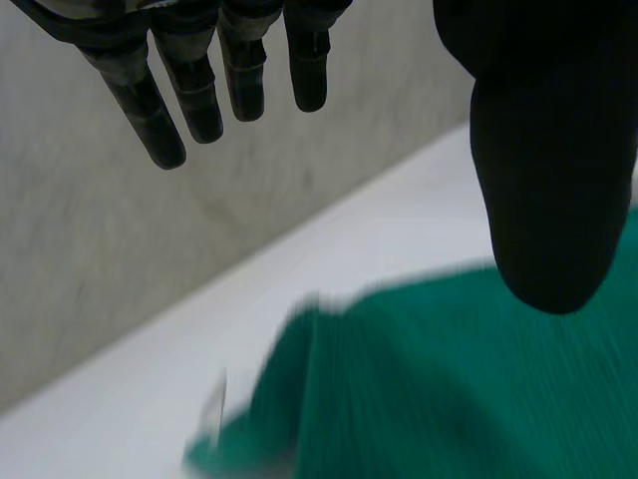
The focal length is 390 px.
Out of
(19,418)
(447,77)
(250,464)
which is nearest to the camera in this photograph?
(250,464)

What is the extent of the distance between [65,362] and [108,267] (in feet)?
0.496

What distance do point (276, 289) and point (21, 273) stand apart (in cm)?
36.3

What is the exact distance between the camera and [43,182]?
54.5 cm

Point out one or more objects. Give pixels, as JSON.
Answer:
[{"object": "green towel", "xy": [450, 390]}]

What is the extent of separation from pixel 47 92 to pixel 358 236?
0.477 metres

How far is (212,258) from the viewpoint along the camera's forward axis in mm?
674

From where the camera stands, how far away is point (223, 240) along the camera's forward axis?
681mm

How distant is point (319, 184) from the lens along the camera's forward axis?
767mm

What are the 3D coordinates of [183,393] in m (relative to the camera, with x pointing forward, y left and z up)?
(0.371, 0.130, -0.144)

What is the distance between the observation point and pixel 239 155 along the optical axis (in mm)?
683

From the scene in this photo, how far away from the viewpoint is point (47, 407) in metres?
0.497

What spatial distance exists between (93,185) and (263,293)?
0.310 metres

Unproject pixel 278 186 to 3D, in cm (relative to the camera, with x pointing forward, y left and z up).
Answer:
(72.5, 7.7, 10.5)

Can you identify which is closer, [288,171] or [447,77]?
[288,171]

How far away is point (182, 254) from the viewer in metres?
0.649

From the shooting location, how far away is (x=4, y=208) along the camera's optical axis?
52.6 cm

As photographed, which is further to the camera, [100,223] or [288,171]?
[288,171]
